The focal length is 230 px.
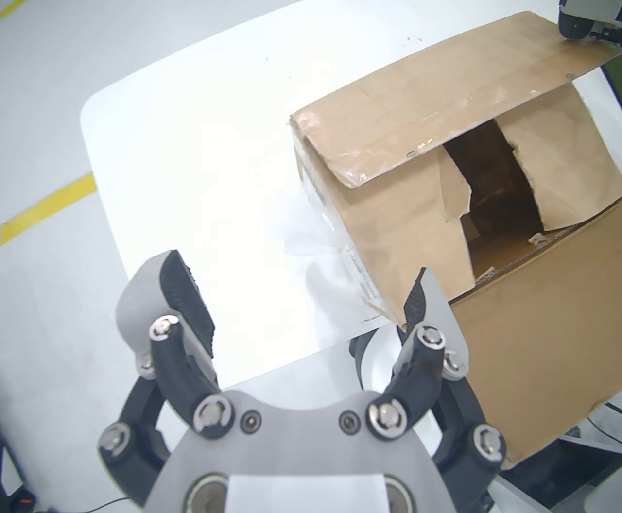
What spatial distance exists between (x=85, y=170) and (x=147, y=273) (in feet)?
4.736

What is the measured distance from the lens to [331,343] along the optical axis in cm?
38.3

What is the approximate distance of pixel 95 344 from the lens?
1.024 metres

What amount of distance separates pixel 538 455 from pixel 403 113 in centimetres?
85.5

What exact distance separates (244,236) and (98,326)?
3.663 ft

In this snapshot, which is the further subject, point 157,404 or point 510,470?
point 510,470

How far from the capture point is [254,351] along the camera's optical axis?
0.387 metres

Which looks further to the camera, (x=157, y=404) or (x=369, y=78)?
(x=369, y=78)

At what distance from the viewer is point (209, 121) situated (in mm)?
396

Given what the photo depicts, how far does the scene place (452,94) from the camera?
193 mm

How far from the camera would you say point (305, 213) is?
1.275ft

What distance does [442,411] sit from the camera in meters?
0.075

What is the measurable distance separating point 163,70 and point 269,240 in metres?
0.373

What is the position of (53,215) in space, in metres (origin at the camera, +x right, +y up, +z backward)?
(-1.216, 0.216, -1.050)

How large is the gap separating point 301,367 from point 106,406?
3.090 feet

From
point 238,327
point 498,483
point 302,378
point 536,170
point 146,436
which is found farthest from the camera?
point 302,378

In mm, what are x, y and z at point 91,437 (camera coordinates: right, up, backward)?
(-1013, -857, -1009)

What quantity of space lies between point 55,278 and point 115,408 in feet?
2.243

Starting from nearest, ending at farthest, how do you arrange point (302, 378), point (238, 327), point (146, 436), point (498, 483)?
point (146, 436) → point (238, 327) → point (498, 483) → point (302, 378)

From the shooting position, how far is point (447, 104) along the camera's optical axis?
0.191m

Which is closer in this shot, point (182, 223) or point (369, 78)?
point (369, 78)

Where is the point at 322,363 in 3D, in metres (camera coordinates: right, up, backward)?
(0.090, -0.448, -0.996)

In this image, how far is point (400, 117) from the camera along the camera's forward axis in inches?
7.79
